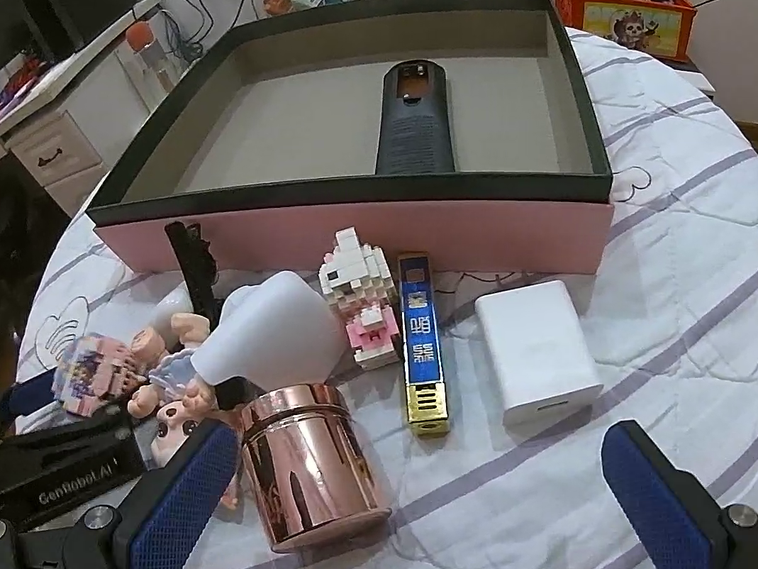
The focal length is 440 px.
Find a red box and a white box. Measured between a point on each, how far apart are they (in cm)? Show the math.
Red box: pixel (659, 30), depth ≈ 77.2 cm
White box: pixel (532, 330), depth ≈ 16.5 cm
Gap in the image plane ≈ 83.8 cm
Depth gap = 77.2 - 16.5 = 60.7 cm
Total distance = √(gap in the image plane² + depth gap²) = √(83.8² + 60.7²) = 103.5 cm
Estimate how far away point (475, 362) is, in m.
0.182
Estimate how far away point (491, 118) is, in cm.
26.5
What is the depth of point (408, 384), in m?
0.164
